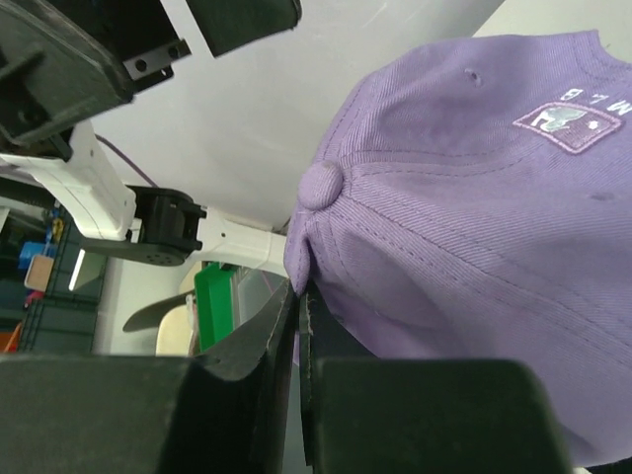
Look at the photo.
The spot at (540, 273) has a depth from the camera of 11.6 cm.
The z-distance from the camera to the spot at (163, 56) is 20.7 cm.
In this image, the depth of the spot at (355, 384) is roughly 3.3 cm.
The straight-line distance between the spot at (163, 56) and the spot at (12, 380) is 21.5 cm.
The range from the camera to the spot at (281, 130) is 81.5 cm.
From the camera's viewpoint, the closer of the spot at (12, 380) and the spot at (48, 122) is the spot at (12, 380).
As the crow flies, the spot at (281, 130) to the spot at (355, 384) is 82.5 cm.
